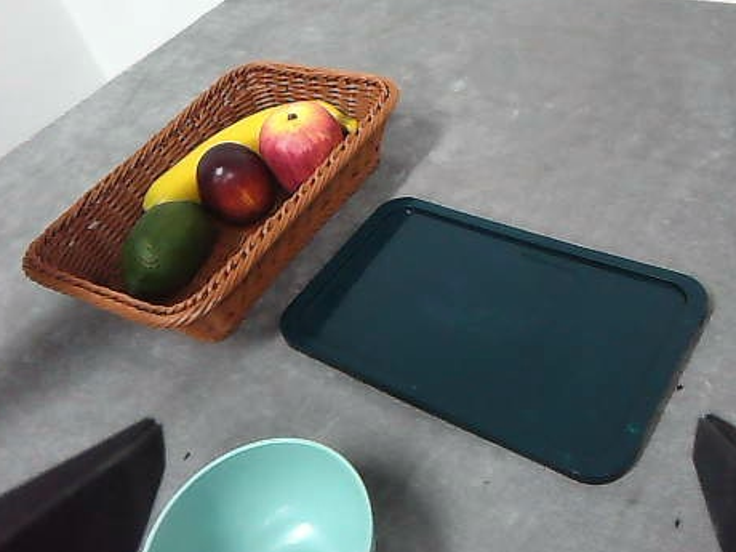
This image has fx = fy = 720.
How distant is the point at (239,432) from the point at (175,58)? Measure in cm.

57.9

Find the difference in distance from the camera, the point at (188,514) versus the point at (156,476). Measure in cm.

26.9

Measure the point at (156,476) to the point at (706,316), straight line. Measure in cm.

41.6

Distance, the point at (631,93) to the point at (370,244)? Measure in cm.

28.0

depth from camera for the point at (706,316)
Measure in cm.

45.4

